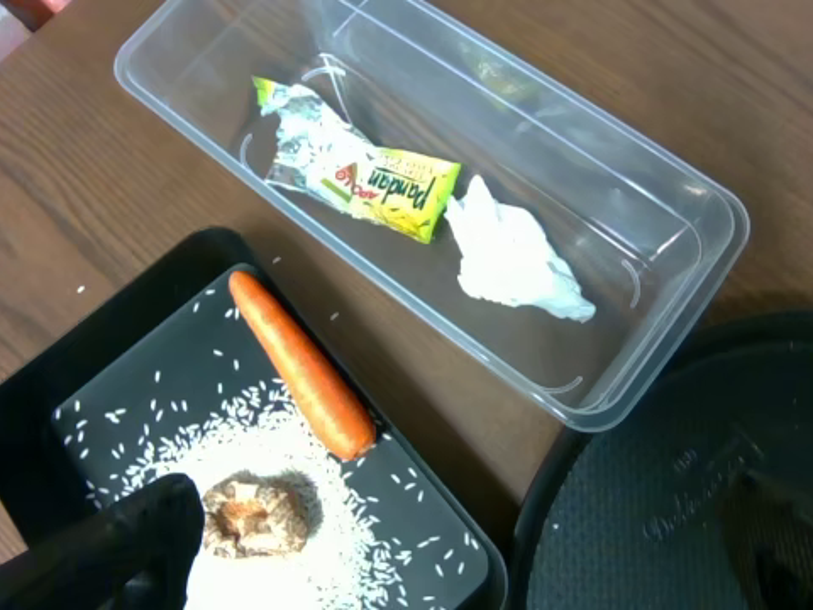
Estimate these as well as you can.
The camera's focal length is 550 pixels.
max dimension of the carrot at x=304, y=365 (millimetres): 134
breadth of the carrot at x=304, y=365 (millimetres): 27
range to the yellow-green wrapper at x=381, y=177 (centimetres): 35
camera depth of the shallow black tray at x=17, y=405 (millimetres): 324
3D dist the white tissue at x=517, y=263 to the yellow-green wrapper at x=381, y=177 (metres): 0.11
